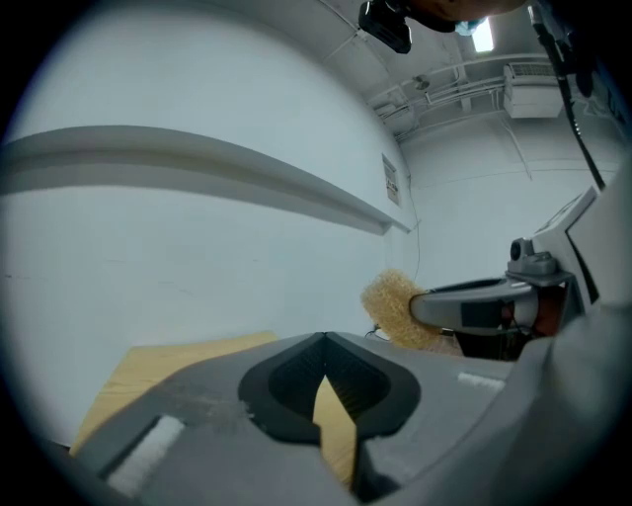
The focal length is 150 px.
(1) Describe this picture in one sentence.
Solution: A fisheye view over a grey gripper with black fingertips shows a white-walled room, with a fuzzy tan object at the end of another grey device on the right and a pale yellow surface below.
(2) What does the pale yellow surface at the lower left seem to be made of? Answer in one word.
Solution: Wood
(3) What's the spatial distance between the spot at pixel <422, 173> and the scrubber seen at <395, 309>? Round it. Say it as you would aloud.
Solution: ninety-seven inches
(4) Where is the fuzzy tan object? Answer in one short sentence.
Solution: It is at the tip of the grey device on the right.
